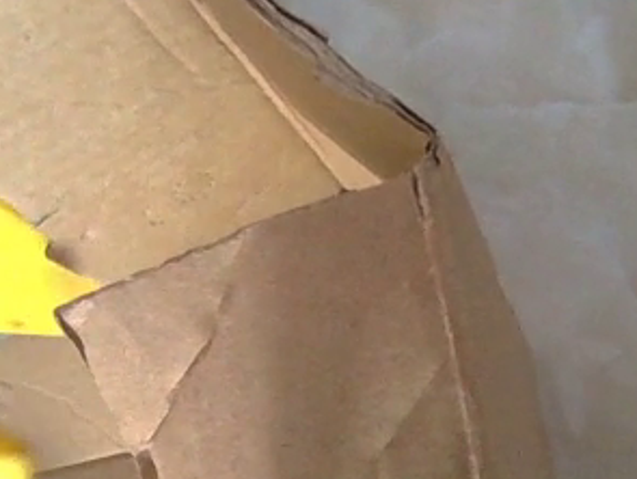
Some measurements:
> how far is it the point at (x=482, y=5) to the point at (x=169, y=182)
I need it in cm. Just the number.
17.1
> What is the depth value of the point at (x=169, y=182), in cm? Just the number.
10.9
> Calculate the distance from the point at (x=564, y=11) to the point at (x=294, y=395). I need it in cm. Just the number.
18.4
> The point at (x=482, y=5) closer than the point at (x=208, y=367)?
no
